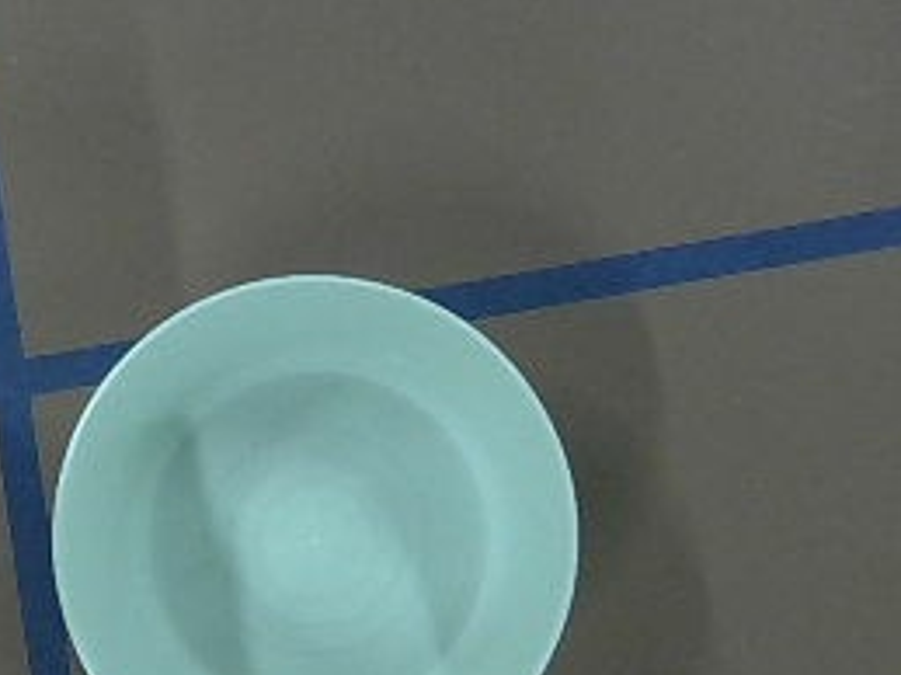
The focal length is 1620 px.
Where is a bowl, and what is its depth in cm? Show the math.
Position in the image: (314, 537)
Endpoints: (53, 541), (575, 541)
Size in the image = 575 - 53 = 522 px
Physical size ≈ 12.0 cm
Distance = focal length × physical size / size in the image = 1620 × 12.0 / 522 = 37.2 cm
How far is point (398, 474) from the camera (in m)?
0.41
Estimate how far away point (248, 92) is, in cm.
42.5
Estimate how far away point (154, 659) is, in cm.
39.5
